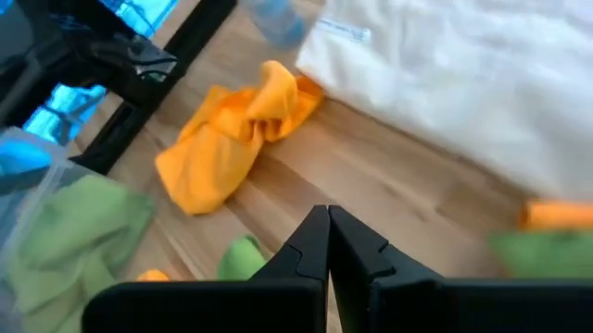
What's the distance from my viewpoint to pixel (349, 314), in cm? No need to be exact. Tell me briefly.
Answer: Approximately 8 cm.
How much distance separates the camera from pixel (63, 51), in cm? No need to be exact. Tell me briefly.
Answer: Around 41 cm.
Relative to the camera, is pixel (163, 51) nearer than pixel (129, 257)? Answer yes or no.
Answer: no
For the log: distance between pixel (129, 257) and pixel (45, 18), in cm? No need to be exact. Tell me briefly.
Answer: About 35 cm apart.
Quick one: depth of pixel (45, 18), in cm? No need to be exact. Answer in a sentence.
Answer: The camera is 41 cm from pixel (45, 18).
